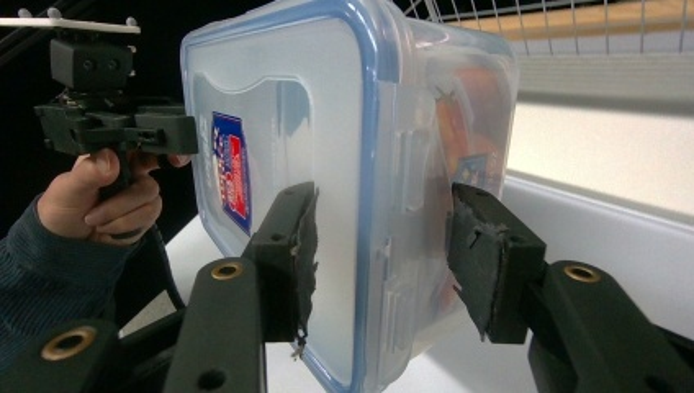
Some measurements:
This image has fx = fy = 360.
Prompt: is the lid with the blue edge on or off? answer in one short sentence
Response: the lid is on.

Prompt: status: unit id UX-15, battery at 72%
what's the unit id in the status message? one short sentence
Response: the unit id is UX-15.

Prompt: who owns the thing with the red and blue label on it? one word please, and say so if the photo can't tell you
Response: unknown

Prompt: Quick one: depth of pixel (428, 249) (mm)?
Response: 99mm

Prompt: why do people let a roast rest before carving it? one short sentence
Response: resting helps the meat hold on to its juices when it's cut.

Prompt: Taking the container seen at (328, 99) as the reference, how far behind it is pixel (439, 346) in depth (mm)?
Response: 149mm

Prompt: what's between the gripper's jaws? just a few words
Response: a clear plastic container

